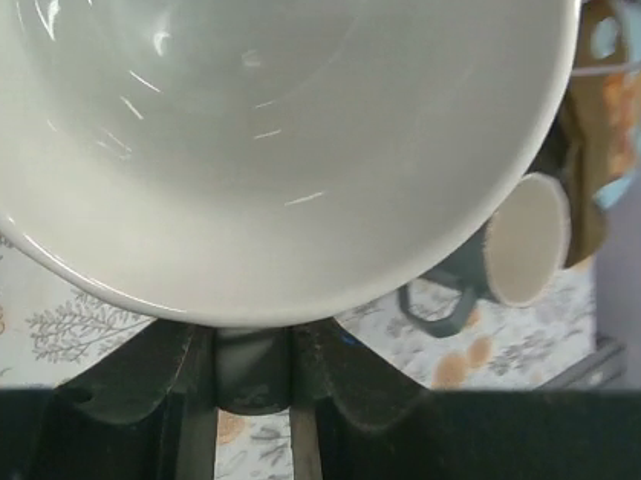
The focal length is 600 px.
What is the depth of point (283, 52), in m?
0.125
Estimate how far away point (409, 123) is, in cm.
10.4
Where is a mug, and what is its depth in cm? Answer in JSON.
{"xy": [505, 265], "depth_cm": 37.1}
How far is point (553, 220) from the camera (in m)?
0.378
